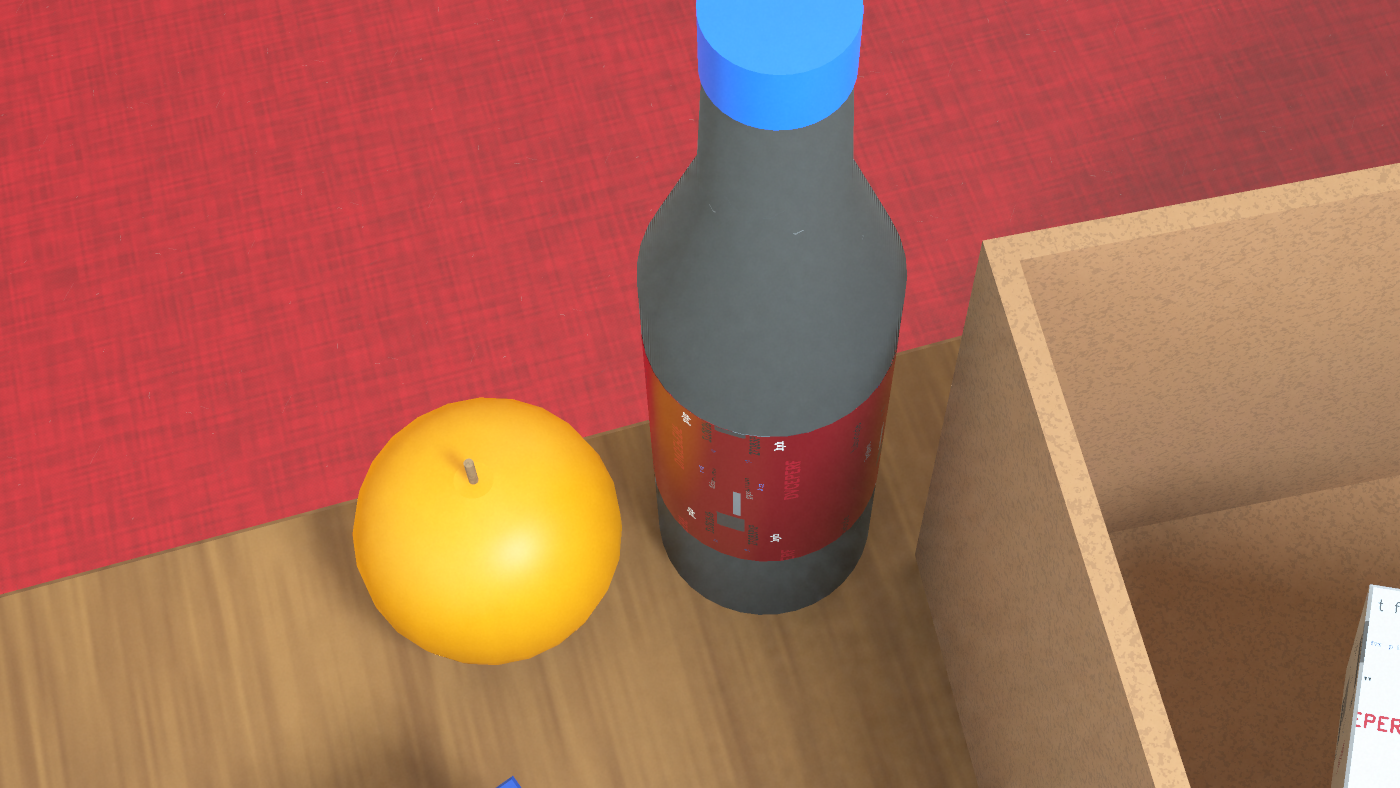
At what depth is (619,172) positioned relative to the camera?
1.630m

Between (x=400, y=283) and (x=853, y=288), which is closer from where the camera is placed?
(x=853, y=288)

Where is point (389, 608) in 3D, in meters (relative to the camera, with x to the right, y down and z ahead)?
(-0.080, 0.055, 0.500)

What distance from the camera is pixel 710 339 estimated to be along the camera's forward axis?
0.412 metres

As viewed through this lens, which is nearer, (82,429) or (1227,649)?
(1227,649)

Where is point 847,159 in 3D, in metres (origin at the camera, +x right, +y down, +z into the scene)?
(0.029, -0.046, 0.381)

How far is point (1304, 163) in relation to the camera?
162.2 cm

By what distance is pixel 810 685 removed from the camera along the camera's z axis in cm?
53.2

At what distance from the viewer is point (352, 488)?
4.933ft

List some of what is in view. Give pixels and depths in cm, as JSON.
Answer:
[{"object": "bottle", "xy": [770, 314], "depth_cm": 40.3}]

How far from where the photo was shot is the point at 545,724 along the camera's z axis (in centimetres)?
52.8

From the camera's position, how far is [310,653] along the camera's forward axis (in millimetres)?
538

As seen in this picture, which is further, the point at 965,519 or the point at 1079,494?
the point at 965,519

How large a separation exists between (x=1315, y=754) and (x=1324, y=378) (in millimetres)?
107

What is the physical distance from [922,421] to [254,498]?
1.022m

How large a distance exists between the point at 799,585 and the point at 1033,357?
157mm

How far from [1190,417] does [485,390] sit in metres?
1.094

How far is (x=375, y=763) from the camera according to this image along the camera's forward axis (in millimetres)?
524
